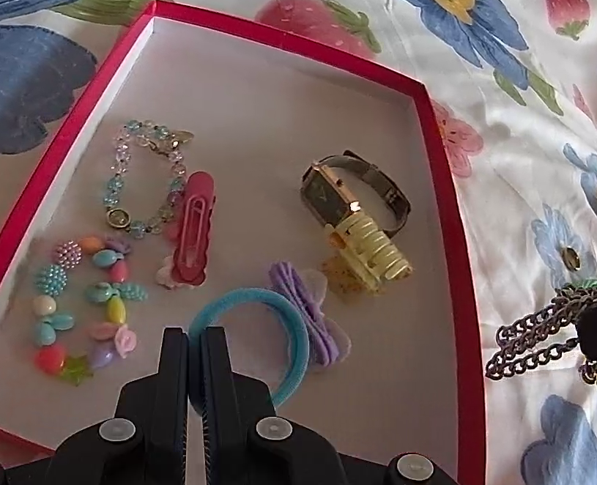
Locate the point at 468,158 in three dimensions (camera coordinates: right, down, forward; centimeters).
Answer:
(14.2, -6.5, 34.9)

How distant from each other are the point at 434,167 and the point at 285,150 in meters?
0.099

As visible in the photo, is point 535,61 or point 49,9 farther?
point 535,61

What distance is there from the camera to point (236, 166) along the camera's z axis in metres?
0.245

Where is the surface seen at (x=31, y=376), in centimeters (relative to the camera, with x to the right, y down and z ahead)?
(-9.9, 5.3, 14.5)

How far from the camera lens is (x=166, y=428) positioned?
0.258 ft

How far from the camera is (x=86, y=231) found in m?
0.187

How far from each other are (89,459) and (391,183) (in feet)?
0.770

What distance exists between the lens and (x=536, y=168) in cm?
39.0

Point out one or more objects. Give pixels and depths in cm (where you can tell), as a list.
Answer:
- red hair clip [194, 228]: 20.3 cm
- purple bow [313, 316]
- watch [361, 191]
- blue hair tie [262, 341]
- bunched metal chain [529, 341]

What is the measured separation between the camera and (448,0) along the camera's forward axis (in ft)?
1.688

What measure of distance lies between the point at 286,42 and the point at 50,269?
0.751ft

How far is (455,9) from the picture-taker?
0.516 meters

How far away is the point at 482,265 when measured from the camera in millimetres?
285

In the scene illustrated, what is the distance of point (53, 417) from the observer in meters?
0.141

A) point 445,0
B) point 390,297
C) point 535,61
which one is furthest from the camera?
point 535,61

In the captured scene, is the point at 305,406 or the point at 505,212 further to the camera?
the point at 505,212

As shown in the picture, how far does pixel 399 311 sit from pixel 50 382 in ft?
0.552
